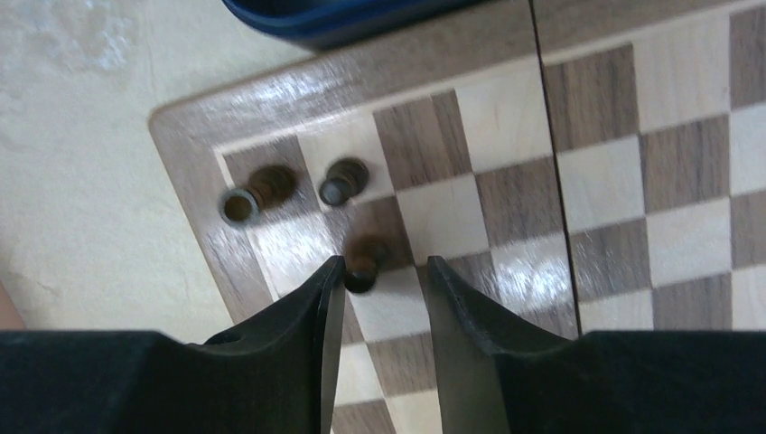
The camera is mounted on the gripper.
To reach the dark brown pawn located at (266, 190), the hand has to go left.
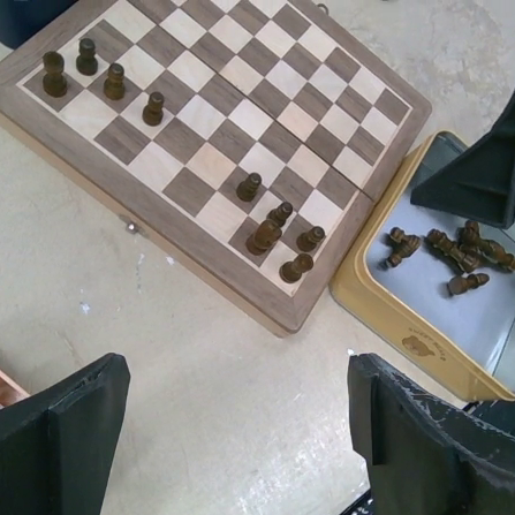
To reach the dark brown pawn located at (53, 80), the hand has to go left.
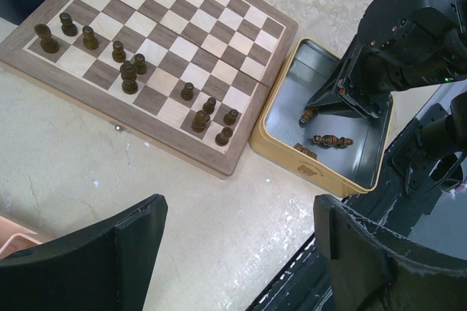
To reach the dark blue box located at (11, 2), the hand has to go left.
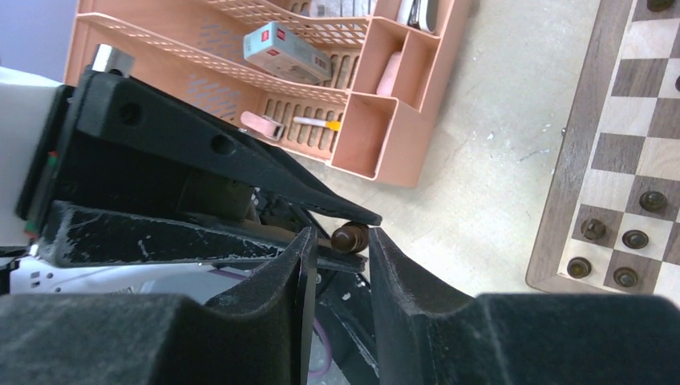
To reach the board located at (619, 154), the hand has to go right.
